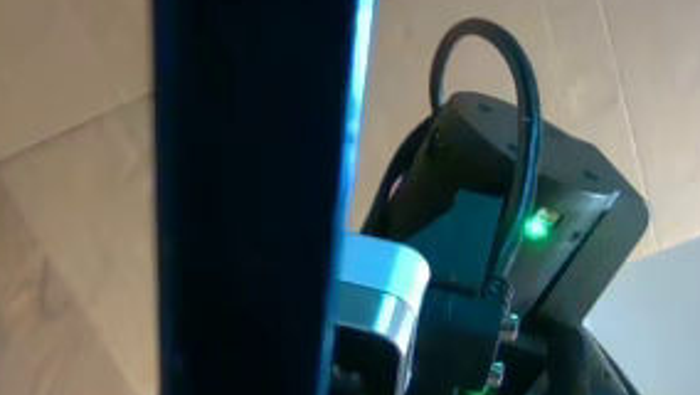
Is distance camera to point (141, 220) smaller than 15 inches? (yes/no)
No.
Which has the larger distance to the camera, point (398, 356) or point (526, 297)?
point (526, 297)
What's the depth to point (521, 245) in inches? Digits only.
9.7
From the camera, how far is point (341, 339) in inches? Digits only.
6.3
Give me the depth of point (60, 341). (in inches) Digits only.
33.6
